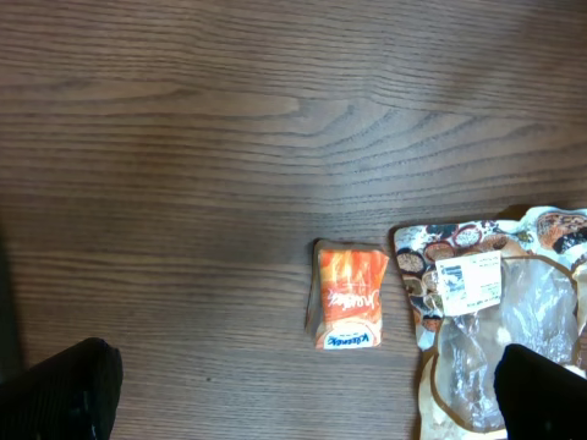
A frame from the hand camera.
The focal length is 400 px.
sideways move to the small orange packet (cm; count right as positive)	3.0
tool tip to the small orange packet along axis (cm)	16.5
